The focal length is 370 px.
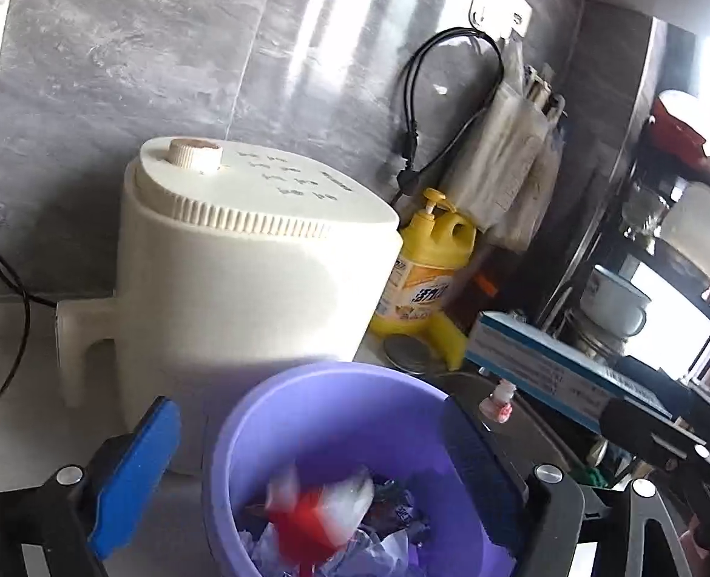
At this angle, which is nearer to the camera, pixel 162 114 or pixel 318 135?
pixel 162 114

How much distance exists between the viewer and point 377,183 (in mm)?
510

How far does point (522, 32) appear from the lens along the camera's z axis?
0.48m

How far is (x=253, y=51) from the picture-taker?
12.66 inches

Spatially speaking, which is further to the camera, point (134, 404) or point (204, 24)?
point (204, 24)

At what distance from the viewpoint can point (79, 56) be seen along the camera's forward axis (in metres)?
0.22

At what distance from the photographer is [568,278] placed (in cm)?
61.8

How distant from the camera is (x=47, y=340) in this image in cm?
33.0

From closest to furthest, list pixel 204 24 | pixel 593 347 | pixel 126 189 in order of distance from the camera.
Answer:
pixel 126 189 → pixel 204 24 → pixel 593 347

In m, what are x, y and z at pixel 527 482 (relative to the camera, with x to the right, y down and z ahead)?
(0.044, 0.046, 0.076)

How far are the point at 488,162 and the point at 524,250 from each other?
210 mm

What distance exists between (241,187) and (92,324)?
166 mm

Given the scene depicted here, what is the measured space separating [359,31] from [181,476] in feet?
1.67

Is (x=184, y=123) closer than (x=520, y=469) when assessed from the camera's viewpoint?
No

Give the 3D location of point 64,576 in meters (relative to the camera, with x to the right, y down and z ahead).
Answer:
(-0.048, 0.051, 0.035)

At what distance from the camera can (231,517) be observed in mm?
131

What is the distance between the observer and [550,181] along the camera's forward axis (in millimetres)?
580

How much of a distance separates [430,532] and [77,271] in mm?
445

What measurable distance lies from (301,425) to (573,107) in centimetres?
74.3

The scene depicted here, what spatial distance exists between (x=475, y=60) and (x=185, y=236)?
51.2cm

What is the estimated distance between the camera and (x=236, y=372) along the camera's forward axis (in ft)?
0.75

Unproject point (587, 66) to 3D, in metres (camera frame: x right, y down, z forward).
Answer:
(0.486, -0.443, 0.545)

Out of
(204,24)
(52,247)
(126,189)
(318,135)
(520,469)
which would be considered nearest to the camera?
(520,469)
